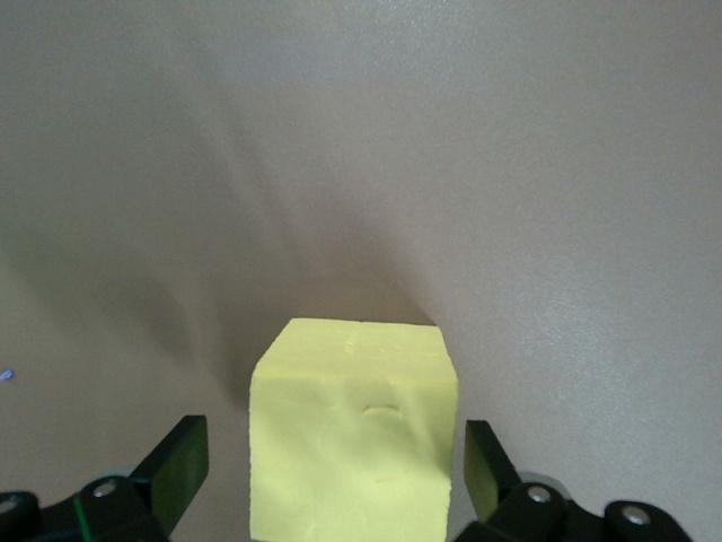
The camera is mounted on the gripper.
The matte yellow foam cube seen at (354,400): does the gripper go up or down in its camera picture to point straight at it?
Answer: Should be up.
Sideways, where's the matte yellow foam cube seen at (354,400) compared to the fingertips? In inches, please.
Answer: Looks like 0.3 in right.
